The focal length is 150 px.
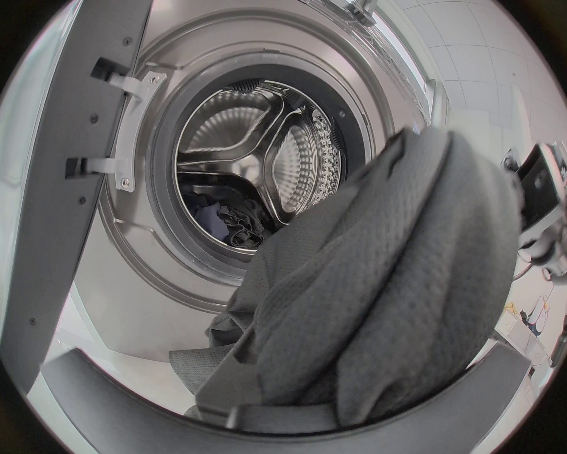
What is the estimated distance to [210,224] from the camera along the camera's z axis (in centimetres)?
29.2

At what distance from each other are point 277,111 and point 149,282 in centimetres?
51.6

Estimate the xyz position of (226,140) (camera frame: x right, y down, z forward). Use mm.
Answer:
(-159, -239, 375)

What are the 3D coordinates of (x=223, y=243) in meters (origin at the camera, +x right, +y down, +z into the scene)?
(-0.106, 0.030, 0.260)

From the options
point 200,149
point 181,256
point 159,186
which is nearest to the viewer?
point 159,186

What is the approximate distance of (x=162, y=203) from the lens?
0.472 feet

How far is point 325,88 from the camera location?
168 millimetres

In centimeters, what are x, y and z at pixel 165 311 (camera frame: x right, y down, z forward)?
(-19.0, 13.7, 18.7)

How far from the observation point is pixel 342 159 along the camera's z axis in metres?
0.274

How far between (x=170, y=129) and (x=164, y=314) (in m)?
0.266

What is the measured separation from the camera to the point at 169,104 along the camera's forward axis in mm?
106

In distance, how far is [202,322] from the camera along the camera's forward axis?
0.222 meters

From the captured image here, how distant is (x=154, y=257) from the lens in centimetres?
16.3

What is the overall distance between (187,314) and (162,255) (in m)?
0.113

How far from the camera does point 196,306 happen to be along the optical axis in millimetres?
204

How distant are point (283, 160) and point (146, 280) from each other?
0.465 m

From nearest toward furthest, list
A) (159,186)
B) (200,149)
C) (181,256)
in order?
(159,186), (181,256), (200,149)

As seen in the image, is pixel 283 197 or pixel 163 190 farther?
pixel 283 197

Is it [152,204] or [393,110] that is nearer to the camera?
[152,204]

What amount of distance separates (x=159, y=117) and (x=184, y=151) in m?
0.296

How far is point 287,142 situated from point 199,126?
26.8cm

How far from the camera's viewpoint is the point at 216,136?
1.189 ft

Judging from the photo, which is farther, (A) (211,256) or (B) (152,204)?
(A) (211,256)
